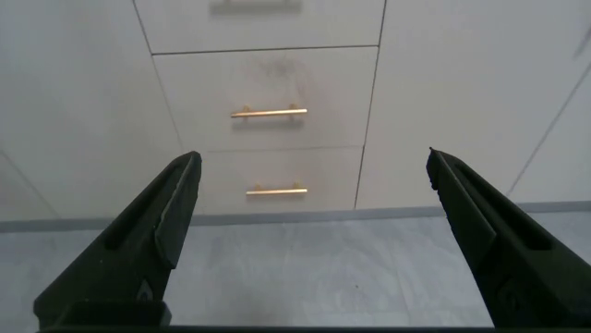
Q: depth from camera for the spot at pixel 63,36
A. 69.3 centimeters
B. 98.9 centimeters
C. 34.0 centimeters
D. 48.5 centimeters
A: D. 48.5 centimeters
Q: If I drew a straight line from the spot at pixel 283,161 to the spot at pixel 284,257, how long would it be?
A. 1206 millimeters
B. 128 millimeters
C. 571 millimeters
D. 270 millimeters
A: D. 270 millimeters
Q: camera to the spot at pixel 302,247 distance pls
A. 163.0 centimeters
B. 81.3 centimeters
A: B. 81.3 centimeters
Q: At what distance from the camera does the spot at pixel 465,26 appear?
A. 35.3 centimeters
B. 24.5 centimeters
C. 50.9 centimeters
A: C. 50.9 centimeters
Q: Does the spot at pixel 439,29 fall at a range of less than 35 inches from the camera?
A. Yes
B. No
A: A. Yes
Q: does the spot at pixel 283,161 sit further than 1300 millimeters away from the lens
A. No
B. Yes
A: A. No
